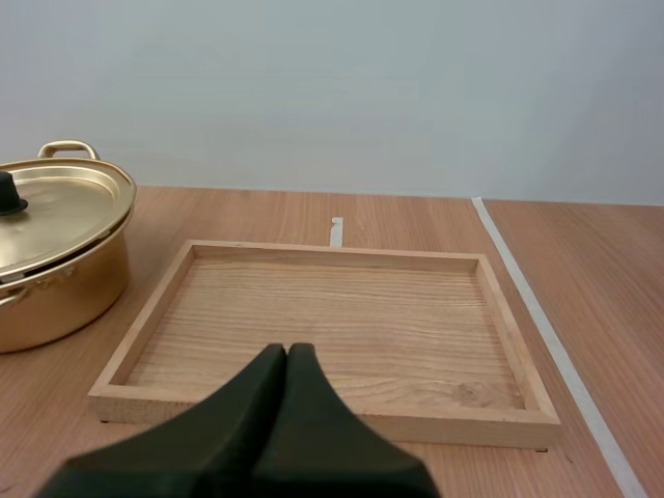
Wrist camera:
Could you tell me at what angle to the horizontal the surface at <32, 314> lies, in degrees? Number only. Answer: 78
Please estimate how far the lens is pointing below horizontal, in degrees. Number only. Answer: 35
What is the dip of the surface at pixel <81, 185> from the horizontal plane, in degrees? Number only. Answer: 5
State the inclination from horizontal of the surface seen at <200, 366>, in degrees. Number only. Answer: 0
